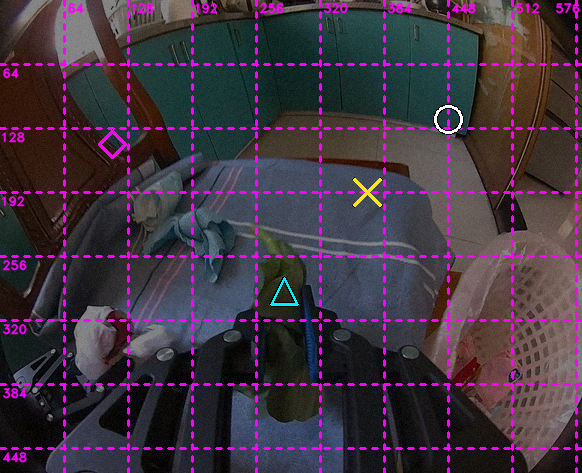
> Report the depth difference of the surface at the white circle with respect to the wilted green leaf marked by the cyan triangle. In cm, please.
87.4
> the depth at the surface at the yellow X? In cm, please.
23.1
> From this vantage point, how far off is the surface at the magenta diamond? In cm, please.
24.5
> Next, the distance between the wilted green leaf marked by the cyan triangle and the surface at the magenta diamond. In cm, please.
34.6
